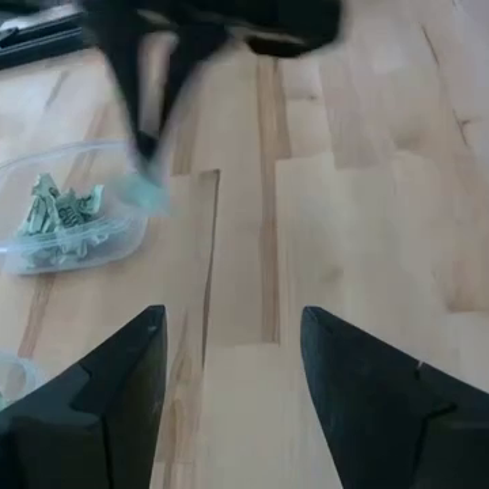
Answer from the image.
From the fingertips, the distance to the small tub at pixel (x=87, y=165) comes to 0.332 meters.
